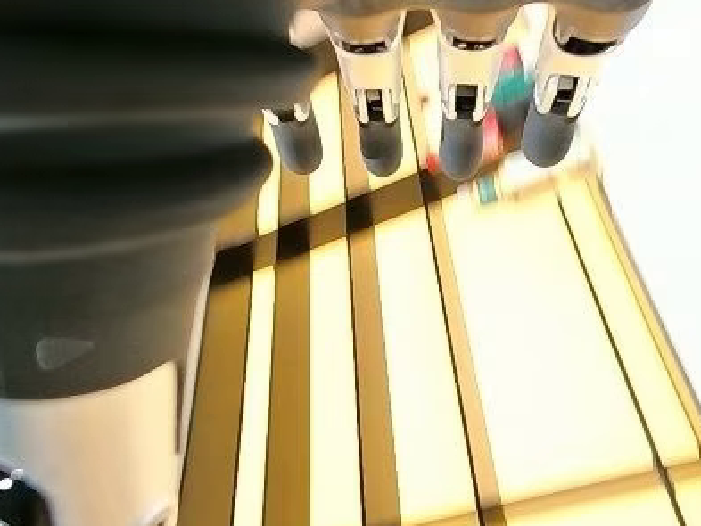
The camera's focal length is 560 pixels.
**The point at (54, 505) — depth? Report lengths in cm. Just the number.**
6.8

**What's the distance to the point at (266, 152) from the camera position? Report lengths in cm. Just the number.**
7.1

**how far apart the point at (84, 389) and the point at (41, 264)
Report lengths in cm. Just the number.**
1.6

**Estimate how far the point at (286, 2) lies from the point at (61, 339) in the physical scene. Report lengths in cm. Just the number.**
4.1

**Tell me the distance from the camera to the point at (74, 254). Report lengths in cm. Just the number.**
5.4

